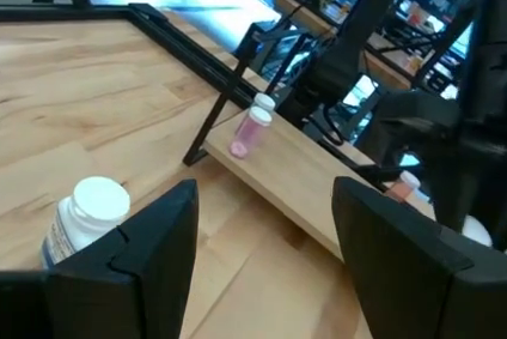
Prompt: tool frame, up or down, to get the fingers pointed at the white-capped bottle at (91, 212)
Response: down

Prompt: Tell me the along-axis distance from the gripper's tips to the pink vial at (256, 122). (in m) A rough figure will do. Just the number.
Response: 0.32

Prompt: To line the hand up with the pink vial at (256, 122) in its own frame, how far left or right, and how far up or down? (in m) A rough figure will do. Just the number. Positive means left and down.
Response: (-0.02, 0.09)

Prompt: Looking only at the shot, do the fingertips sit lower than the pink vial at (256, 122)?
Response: yes

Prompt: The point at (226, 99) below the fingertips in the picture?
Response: no

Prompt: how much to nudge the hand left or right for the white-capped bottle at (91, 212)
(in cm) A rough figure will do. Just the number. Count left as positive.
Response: 10

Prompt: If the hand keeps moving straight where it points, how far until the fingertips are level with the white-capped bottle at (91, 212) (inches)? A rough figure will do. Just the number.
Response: 5

